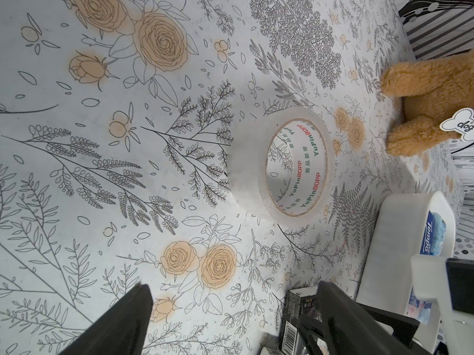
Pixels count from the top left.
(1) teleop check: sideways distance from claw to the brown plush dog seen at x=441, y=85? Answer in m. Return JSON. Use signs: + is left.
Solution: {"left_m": -0.303}
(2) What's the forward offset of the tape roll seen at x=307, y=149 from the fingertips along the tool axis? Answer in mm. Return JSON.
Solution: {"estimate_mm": 137}
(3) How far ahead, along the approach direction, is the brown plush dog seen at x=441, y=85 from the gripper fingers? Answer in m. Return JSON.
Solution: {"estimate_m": 0.251}
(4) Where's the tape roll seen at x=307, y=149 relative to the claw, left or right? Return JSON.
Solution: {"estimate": "right"}
